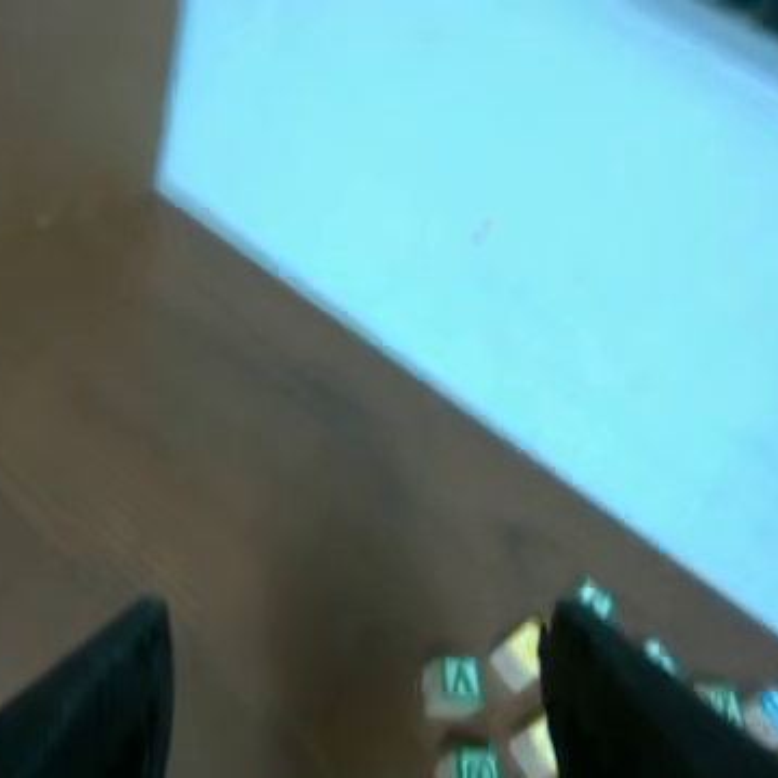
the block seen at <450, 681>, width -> 1.6 in
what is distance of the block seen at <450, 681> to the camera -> 18.3 in
